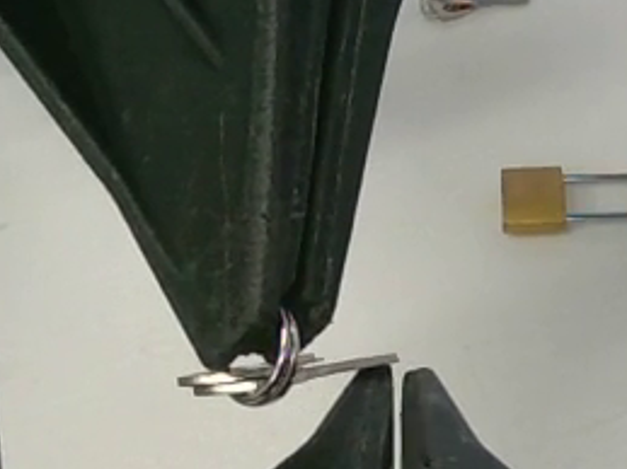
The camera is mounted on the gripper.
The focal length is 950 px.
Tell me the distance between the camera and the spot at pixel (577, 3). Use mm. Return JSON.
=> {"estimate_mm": 459}
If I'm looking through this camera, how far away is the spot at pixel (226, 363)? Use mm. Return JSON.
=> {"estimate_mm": 115}
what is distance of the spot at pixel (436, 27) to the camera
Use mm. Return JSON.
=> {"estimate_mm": 472}
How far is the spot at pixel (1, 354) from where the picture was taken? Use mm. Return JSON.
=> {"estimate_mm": 423}
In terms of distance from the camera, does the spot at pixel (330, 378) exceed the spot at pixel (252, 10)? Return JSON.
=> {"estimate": true}
